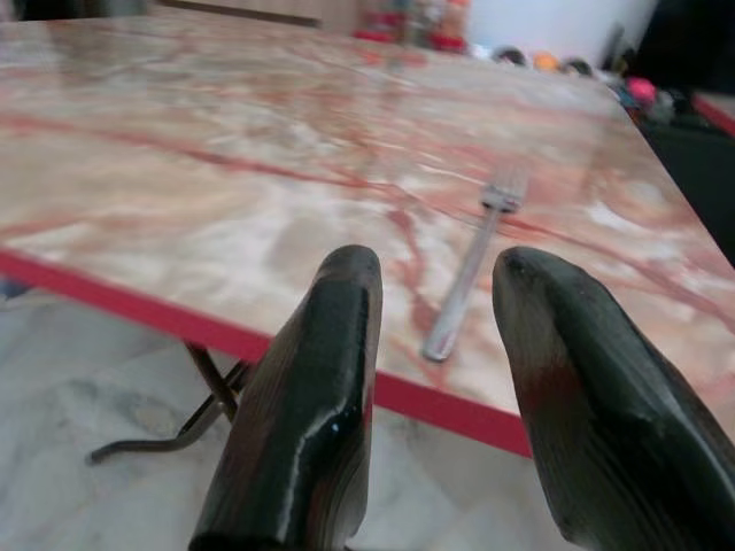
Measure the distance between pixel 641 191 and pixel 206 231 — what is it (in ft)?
1.05

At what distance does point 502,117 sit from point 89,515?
0.90 m

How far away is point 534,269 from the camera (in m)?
0.09

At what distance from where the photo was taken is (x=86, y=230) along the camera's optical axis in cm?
22.4

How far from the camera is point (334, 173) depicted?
31.0 cm

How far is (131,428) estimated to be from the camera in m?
0.92

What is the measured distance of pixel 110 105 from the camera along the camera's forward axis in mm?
377

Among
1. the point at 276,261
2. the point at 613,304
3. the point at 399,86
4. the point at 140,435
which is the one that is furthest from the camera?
the point at 140,435

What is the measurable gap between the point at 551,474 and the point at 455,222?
208mm

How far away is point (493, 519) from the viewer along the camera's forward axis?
846 millimetres

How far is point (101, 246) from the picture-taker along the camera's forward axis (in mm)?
215

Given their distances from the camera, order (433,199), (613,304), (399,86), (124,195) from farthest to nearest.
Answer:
(399,86) → (433,199) → (124,195) → (613,304)

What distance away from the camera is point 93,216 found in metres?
0.23

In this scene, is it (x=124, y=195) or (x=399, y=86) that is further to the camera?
(x=399, y=86)

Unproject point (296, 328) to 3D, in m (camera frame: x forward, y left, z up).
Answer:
(0.068, 0.010, -0.008)

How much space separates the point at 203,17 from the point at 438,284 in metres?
0.82

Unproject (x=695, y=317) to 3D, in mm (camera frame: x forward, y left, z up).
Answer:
(221, -158, -22)

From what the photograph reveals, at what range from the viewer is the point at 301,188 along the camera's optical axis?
0.931 feet

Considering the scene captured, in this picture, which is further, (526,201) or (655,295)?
(526,201)

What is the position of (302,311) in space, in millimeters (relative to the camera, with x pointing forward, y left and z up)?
(71, 10, -6)

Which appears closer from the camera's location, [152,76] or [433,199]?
[433,199]

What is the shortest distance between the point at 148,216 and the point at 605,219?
10.83 inches

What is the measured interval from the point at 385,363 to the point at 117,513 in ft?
2.77
